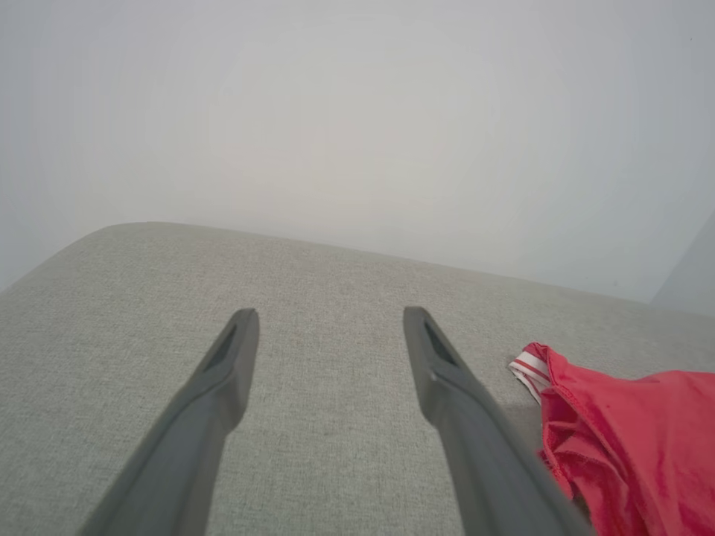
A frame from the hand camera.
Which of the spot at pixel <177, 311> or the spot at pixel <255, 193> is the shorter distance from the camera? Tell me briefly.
The spot at pixel <177, 311> is closer.
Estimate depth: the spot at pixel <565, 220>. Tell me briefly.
About 69.6 centimeters.
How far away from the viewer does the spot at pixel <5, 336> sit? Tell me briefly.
26.1 centimeters or so.
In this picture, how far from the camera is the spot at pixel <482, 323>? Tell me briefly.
Looks like 34.8 centimeters.
